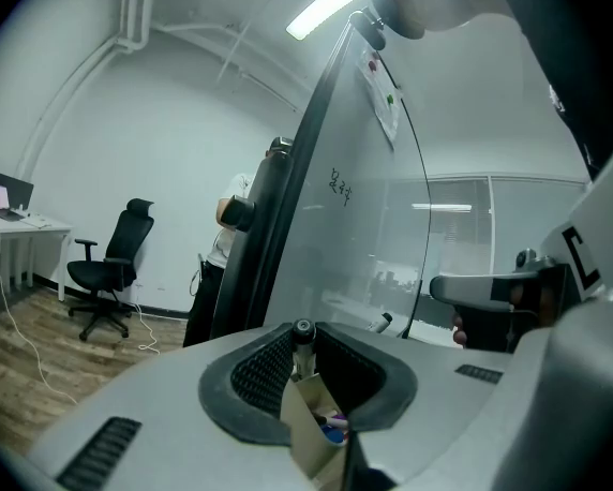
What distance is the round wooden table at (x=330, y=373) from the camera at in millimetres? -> I can't tell, because I don't see any round wooden table.
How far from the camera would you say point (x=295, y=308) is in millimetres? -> Approximately 163 millimetres.
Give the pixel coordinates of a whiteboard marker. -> (x=304, y=351)
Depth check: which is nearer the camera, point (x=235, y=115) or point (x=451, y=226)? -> Point (x=451, y=226) is closer.
